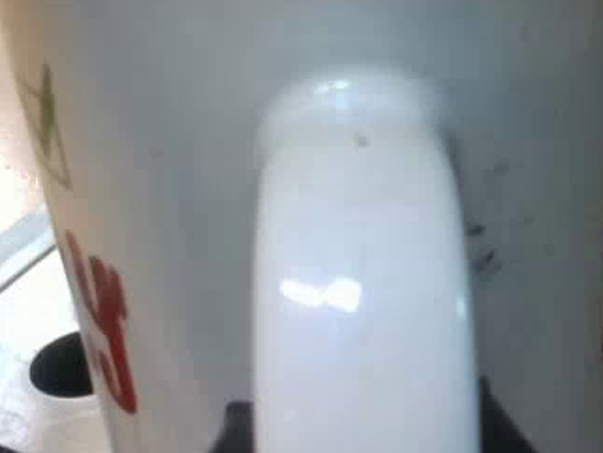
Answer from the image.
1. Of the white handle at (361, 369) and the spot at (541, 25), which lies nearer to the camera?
The white handle at (361, 369), it seems.
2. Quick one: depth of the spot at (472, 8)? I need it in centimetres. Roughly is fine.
Approximately 11 cm.
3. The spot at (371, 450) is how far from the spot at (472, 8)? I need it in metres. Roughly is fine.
approx 0.04 m
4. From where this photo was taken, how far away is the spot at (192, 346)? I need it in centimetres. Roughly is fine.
13 cm.
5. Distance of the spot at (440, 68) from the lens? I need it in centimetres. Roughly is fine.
Estimated at 11 cm.
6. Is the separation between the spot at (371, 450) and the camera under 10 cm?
yes
